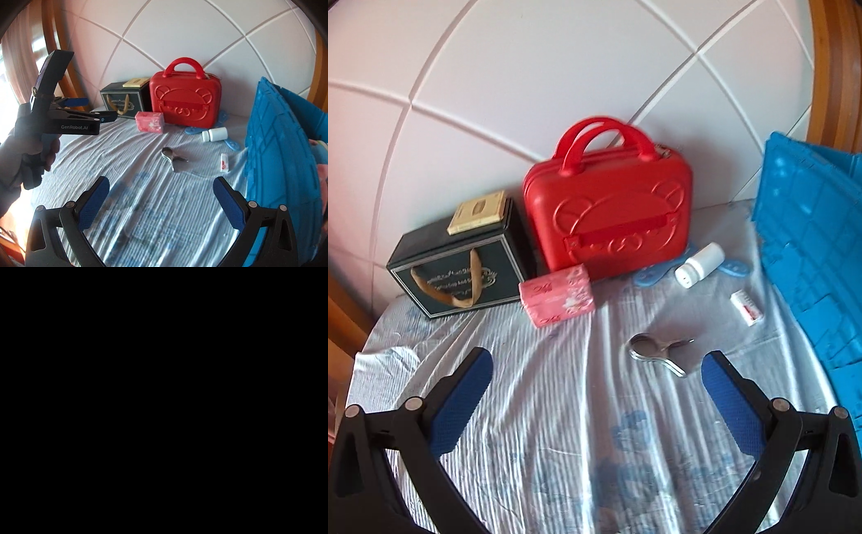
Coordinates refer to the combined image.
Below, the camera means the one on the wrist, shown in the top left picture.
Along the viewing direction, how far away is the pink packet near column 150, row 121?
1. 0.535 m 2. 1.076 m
1
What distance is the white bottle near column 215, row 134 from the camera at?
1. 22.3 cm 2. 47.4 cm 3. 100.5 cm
2
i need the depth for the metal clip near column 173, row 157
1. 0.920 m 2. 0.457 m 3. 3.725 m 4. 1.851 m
2
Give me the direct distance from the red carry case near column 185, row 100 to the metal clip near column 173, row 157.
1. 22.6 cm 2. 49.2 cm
1
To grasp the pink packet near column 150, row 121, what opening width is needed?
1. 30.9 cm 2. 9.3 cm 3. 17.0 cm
2
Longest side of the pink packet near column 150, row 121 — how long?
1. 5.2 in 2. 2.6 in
1
